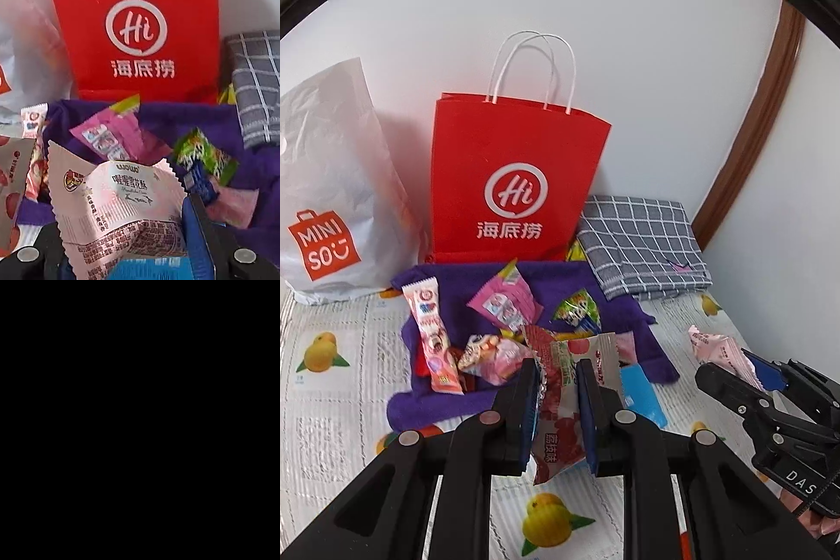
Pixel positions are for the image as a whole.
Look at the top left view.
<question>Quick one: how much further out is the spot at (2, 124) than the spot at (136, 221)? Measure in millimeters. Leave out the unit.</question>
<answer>416</answer>
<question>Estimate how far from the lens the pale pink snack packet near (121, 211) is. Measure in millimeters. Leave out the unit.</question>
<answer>97</answer>
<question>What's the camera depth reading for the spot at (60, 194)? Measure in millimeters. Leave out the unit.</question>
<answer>93</answer>
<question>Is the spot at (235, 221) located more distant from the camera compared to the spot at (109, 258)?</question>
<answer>Yes</answer>
